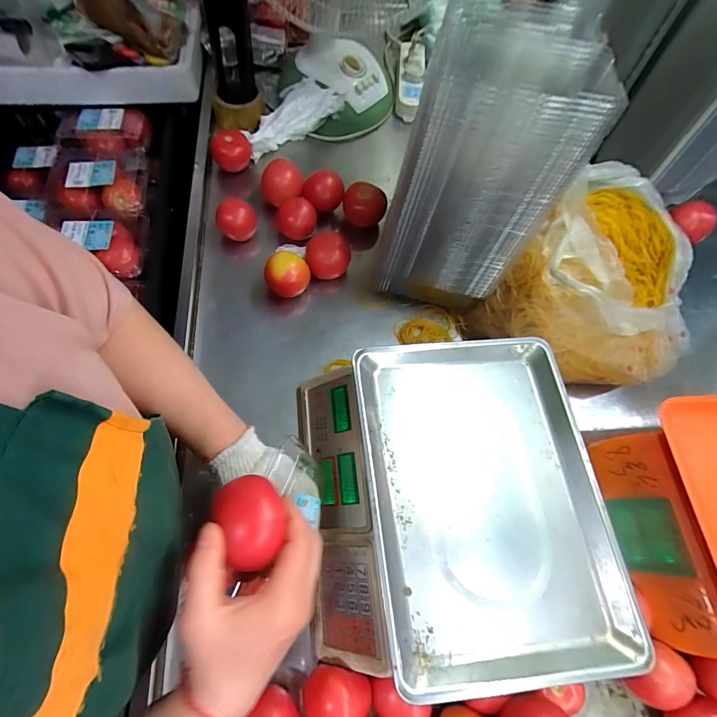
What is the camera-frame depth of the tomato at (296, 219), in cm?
59.3
